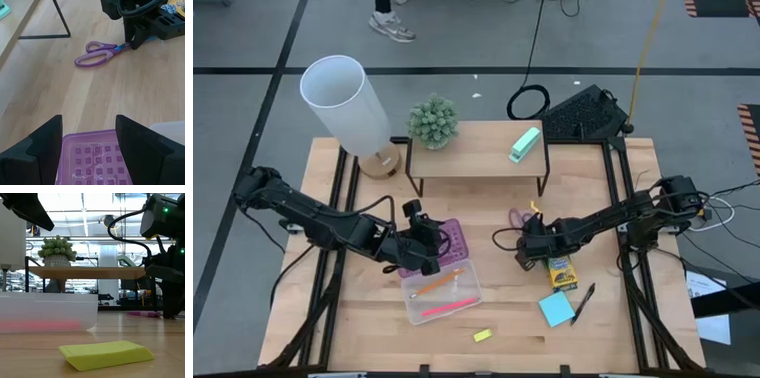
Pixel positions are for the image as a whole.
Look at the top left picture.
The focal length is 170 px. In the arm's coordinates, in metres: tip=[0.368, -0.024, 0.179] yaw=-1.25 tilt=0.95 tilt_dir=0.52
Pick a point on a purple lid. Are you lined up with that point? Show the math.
Purple lid: pixel (94, 162)
Spot straight below the gripper: (113, 168)
Gap right in the picture ≈ -0.029 m
Gap up in the picture ≈ 0.011 m
Picture right, in the arm's axes = (cos(yaw), sin(yaw)) = (cos(-1.25), sin(-1.25)) = (0.315, -0.949)
Picture up, in the arm's axes = (-sin(yaw), cos(yaw)) = (0.949, 0.315)
Move = gap right * picture right + gap up * picture up = -0.029 * (0.315, -0.949) + 0.011 * (0.949, 0.315) = (0.001, 0.031) m
New position = tip + move = (0.368, -0.024) + (0.001, 0.031) = (0.369, 0.007) m
Distance to move = sqrt(0.001^2 + 0.031^2) = 0.031 m
Lined up (within 0.02 m)? 0.031 >= 0.02, so no
